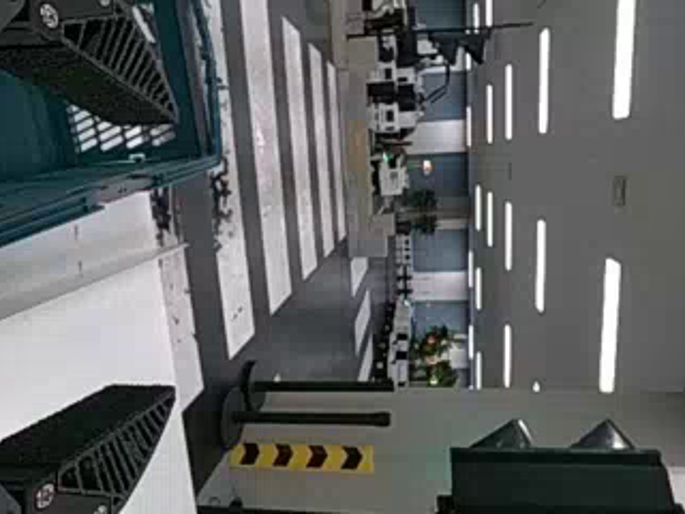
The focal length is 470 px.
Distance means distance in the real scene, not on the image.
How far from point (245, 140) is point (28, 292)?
2.639 m

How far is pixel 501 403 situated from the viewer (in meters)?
2.848

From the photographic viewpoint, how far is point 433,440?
2.518m

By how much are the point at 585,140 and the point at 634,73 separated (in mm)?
1089

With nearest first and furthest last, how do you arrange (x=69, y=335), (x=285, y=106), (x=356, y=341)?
(x=69, y=335)
(x=285, y=106)
(x=356, y=341)

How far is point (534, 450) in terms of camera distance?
64.06 inches

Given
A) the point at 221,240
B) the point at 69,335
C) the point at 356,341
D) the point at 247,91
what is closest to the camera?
the point at 69,335

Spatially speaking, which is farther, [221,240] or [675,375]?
[675,375]

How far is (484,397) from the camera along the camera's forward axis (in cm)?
294.2

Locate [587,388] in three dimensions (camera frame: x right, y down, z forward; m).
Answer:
(2.403, 1.293, 4.495)

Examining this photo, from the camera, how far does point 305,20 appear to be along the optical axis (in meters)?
4.465

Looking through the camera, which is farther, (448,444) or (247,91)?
(247,91)

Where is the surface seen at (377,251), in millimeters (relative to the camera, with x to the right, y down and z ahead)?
(517, -78, 6791)

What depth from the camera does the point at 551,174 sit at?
18.392ft

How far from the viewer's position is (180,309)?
2.096m

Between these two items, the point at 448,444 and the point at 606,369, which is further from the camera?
the point at 606,369

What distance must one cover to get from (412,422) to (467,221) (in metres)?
10.289

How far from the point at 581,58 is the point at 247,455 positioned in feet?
15.131

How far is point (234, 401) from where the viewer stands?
252.9 centimetres

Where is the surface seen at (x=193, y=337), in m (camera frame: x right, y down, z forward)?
(-0.702, 0.380, 2.205)

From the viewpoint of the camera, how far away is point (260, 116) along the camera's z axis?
3.182 meters

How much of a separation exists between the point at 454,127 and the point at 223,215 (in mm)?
10752

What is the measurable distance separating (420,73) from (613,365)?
776.9 centimetres
